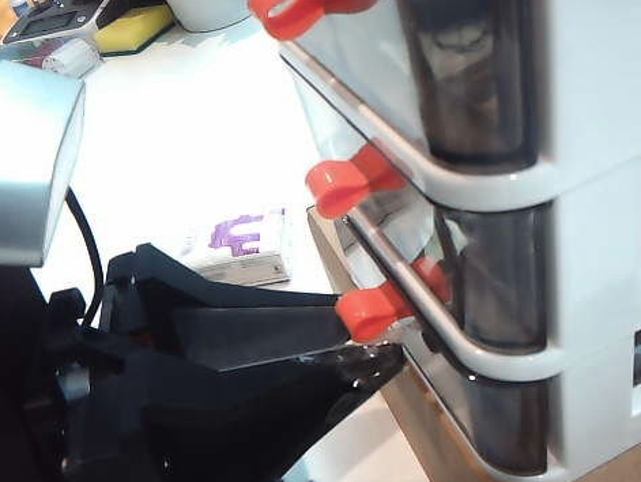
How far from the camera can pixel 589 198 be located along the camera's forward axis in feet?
0.36

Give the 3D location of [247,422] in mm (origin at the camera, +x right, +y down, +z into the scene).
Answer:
(-21, 52, 176)

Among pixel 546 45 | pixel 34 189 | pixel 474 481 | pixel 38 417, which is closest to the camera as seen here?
pixel 546 45

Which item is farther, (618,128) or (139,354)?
(139,354)

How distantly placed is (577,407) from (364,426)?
177 mm

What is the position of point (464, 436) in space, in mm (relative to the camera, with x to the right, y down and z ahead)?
(45, 61, 188)

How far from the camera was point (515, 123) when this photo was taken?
0.339ft

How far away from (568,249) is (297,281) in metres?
0.31

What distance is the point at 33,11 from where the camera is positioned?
1.04m

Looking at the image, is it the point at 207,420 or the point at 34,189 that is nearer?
the point at 34,189

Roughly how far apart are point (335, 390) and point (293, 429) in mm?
17

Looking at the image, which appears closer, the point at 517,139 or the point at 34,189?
the point at 517,139

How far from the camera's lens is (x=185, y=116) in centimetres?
68.3

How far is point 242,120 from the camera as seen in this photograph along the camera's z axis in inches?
25.15

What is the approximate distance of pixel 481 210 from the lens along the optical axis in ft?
0.38

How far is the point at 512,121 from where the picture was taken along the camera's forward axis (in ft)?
0.34

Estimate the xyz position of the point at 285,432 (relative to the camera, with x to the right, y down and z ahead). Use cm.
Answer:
(-1.1, 5.7, 18.3)

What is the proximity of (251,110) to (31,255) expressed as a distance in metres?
0.53

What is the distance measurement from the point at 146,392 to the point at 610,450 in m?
0.13

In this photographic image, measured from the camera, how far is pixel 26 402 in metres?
0.16

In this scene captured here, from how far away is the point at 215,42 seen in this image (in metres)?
0.85

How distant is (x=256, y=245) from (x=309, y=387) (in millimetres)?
232

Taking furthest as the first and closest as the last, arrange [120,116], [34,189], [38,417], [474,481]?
[120,116], [474,481], [38,417], [34,189]
